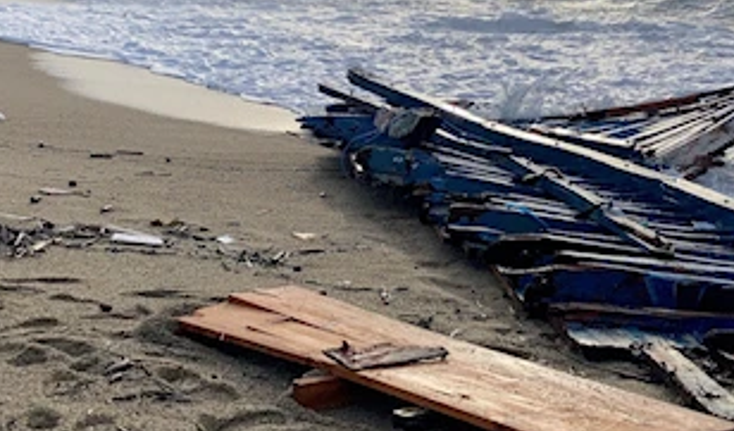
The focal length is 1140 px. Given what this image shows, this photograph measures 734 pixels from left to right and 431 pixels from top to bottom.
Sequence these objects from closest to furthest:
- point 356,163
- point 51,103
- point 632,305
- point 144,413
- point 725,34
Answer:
point 144,413 → point 632,305 → point 356,163 → point 51,103 → point 725,34

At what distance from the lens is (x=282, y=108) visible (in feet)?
36.8

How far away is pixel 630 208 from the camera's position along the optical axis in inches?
271

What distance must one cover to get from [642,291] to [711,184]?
12.2 ft

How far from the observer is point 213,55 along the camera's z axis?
13.4 metres

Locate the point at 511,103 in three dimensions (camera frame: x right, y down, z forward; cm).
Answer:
(142, -110, 1136)

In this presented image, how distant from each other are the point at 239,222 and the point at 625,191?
2.43 m

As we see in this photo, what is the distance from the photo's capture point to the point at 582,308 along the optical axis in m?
5.50

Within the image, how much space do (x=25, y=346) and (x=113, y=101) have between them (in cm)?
642

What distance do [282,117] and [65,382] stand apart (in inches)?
260

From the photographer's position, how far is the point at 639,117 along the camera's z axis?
31.4ft

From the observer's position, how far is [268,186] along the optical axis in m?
8.23

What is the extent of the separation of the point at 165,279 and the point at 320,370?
1.52 meters

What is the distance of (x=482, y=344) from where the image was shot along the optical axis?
17.5 ft

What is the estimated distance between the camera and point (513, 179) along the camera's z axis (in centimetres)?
732

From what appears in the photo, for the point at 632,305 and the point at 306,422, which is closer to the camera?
the point at 306,422

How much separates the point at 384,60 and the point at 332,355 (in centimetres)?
952

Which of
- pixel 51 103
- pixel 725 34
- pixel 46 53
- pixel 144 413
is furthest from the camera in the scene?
pixel 725 34

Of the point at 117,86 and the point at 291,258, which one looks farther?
the point at 117,86

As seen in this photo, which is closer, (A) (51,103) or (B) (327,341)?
(B) (327,341)

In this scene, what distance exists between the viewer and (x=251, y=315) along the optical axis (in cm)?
511

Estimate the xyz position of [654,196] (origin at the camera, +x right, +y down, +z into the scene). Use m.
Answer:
(1.77, -0.12, 7.14)

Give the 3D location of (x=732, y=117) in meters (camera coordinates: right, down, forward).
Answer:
(2.76, -0.74, 8.80)
